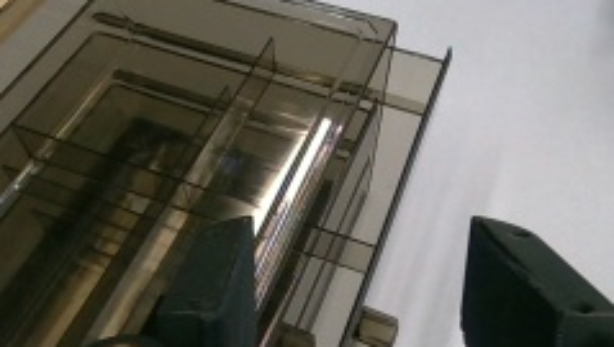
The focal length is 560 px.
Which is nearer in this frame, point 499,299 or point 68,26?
point 499,299

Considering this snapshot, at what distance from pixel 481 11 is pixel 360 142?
8.15 inches

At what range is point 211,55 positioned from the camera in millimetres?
230

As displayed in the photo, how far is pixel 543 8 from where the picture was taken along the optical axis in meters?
0.376

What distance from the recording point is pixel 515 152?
30.2 centimetres

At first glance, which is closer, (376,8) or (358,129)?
(358,129)

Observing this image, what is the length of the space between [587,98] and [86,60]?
0.271 m

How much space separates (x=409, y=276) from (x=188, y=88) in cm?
13.1

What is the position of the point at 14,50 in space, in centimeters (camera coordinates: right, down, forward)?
(-10.5, -4.4, 20.4)

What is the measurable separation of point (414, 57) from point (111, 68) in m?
0.135

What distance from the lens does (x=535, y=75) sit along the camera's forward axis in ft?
1.110

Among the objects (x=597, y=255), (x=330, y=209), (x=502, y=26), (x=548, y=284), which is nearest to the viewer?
(x=548, y=284)

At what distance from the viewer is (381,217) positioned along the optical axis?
10.81 inches

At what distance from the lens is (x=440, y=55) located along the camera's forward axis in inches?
13.62

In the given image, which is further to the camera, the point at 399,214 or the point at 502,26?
the point at 502,26

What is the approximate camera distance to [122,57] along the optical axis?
0.251 m

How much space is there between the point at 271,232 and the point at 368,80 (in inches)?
2.46

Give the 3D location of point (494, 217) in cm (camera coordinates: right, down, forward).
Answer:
(9.4, 2.2, 27.7)

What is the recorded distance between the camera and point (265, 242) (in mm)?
141

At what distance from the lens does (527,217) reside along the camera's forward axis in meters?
0.277

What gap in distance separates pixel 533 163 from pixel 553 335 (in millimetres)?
246

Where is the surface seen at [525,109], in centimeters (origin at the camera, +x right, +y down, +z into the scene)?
(12.5, -3.6, 32.2)

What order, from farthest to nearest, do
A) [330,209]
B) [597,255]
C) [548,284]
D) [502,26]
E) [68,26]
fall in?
[502,26]
[597,255]
[68,26]
[330,209]
[548,284]
